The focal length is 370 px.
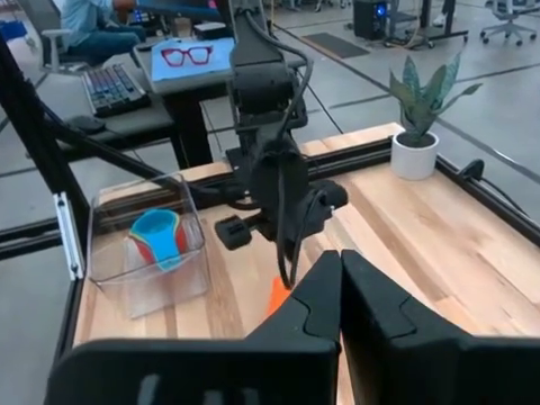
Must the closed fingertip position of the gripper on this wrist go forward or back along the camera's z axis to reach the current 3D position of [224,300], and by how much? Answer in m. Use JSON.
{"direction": "forward", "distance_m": 0.457}

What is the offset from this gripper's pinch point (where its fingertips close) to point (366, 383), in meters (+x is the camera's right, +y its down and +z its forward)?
(-0.001, 0.018, -0.036)

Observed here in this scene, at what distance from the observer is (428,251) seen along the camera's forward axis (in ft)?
1.927

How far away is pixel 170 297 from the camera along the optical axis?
22.21 inches

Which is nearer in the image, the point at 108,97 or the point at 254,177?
the point at 254,177

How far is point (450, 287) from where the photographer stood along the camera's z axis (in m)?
0.522

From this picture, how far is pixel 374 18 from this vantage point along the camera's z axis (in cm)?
458.6

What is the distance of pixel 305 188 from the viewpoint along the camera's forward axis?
0.389m

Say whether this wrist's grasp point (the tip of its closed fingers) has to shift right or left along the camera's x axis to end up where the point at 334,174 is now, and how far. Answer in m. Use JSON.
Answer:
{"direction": "right", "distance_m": 0.126}

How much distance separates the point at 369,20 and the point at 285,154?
5041 millimetres

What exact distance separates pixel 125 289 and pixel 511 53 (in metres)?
4.810

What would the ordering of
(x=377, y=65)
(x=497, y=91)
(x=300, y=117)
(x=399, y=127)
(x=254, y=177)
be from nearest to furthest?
(x=254, y=177), (x=300, y=117), (x=399, y=127), (x=497, y=91), (x=377, y=65)

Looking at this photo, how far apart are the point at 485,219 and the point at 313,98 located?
2956 mm

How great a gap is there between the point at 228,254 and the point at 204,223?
113mm

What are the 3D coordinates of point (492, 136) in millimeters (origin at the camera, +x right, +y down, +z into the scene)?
(1649, -490, 2554)

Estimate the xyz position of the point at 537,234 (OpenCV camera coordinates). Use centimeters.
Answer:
(44.4, 5.3, 56.3)

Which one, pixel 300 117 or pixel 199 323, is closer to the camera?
pixel 300 117

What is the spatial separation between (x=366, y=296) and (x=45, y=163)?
69.8cm

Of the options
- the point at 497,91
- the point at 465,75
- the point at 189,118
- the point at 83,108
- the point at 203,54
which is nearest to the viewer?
the point at 189,118

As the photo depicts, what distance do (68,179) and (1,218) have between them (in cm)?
212.4

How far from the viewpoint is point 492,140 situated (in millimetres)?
2509

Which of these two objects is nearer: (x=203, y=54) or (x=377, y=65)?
(x=203, y=54)

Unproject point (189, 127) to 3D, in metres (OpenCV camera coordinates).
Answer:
(-0.227, -0.214, 1.070)

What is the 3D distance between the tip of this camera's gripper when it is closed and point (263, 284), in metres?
0.487

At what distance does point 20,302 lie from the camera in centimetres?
176.1

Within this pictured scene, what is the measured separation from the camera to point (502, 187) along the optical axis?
207.0 cm

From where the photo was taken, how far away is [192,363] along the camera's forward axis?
0.115 ft
